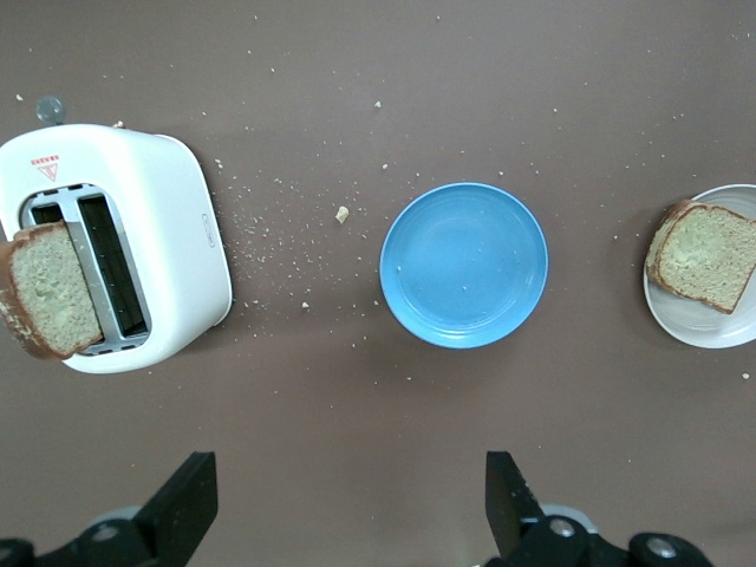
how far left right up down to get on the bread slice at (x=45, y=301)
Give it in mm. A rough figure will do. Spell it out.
Two hundred fifty-seven millimetres left, thirty-four millimetres up.

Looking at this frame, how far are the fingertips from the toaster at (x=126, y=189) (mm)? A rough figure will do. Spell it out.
Three hundred thirty-eight millimetres.

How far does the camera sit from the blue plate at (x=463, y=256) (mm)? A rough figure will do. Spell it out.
Five hundred fifty-four millimetres.

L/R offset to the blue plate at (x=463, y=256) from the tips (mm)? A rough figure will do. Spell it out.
One hundred eight millimetres right.

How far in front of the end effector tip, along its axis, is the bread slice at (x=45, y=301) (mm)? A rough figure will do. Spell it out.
One hundred ninety-nine millimetres.

